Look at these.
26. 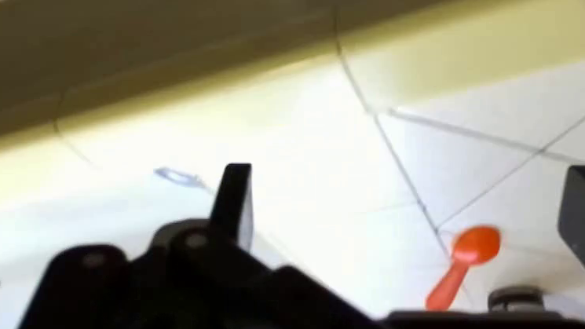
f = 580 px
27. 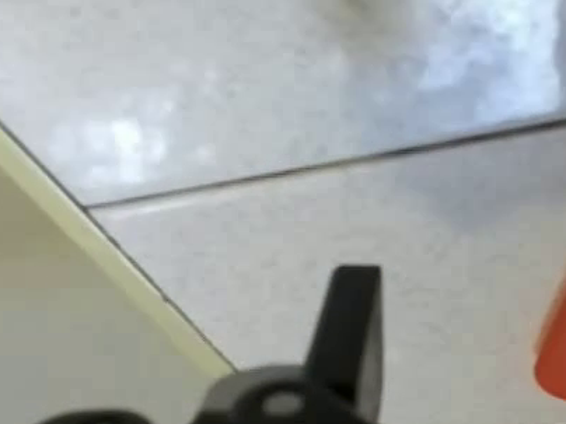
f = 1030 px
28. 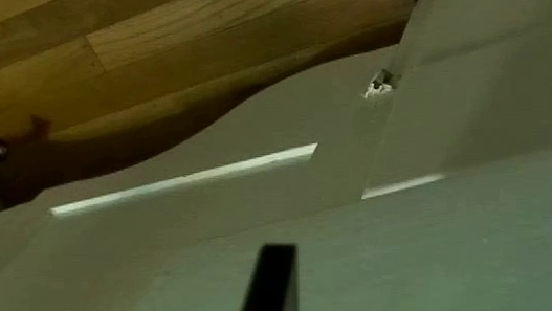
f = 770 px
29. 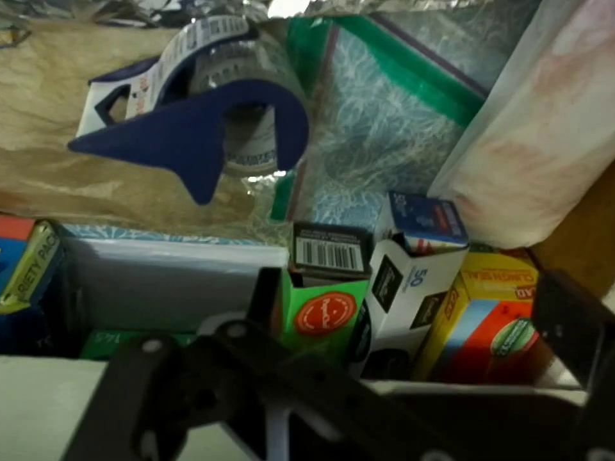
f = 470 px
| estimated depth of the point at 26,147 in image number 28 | 123.3 centimeters |
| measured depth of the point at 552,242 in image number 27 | 18.8 centimeters |
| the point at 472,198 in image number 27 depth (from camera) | 18.0 centimeters |
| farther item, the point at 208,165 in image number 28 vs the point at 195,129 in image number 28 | the point at 195,129 in image number 28 |
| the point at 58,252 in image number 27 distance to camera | 51.8 centimeters |
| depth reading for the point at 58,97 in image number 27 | 17.4 centimeters |
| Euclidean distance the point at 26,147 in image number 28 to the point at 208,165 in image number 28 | 60.9 centimeters |
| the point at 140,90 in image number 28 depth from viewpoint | 112.1 centimeters |
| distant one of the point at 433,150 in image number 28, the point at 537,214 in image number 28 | the point at 433,150 in image number 28 |
